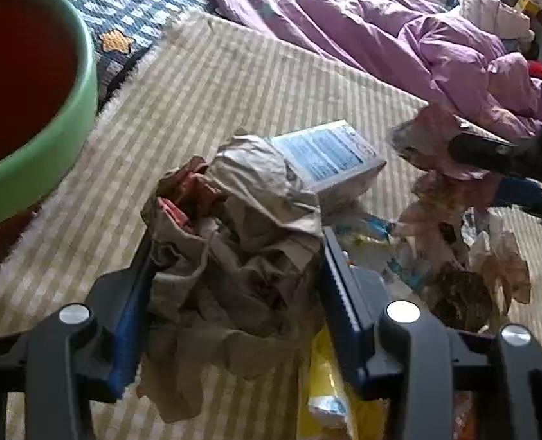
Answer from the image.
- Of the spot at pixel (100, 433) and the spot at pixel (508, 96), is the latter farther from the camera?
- yes
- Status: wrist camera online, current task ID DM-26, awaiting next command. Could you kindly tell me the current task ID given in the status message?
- The current task ID is DM-26.
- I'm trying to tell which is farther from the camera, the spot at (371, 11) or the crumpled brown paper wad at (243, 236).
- the spot at (371, 11)
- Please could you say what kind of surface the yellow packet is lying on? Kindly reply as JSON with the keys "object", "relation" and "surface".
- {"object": "yellow packet", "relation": "on", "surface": "beige ribbed fabric"}
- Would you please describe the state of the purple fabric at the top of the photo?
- Bunched up and wrinkled
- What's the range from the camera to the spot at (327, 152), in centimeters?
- 27.3cm
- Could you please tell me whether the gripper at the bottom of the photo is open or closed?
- The gripper appears to be open.
